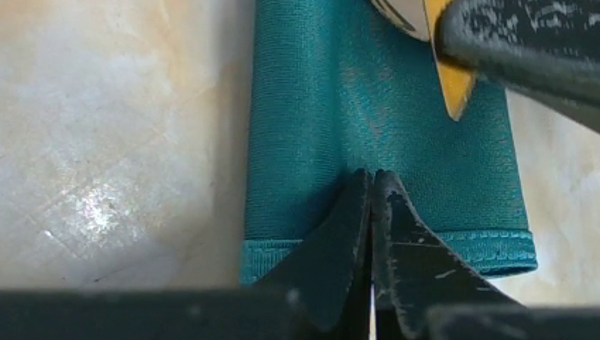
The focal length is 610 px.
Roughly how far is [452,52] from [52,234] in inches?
3.38

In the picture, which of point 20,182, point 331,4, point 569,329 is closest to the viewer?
point 569,329

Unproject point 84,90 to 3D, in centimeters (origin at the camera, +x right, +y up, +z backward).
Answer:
(-4.1, 1.5, -12.1)

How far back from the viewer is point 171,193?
0.13 metres

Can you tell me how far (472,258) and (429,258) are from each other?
60mm

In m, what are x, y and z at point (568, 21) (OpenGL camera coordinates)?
(0.060, 0.033, -0.128)

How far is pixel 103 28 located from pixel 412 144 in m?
0.08

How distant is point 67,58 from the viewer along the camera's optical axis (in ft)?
0.39

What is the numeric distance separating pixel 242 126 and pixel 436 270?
0.220 ft

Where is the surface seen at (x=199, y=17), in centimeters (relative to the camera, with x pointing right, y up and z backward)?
(-2.2, 3.4, -13.6)

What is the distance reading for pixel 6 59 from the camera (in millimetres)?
113

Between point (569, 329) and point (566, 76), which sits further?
point (566, 76)

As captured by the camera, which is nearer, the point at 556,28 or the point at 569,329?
the point at 569,329

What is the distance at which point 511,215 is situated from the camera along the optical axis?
15.2 centimetres

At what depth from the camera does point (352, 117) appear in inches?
5.77

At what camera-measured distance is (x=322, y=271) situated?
89 mm

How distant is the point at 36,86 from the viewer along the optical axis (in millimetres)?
116

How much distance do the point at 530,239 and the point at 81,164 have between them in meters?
0.11

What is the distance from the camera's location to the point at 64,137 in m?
0.12

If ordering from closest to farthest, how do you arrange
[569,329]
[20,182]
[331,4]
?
1. [569,329]
2. [20,182]
3. [331,4]

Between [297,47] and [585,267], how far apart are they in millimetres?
152

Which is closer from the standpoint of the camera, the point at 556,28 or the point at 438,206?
the point at 556,28

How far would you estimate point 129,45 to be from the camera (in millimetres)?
127
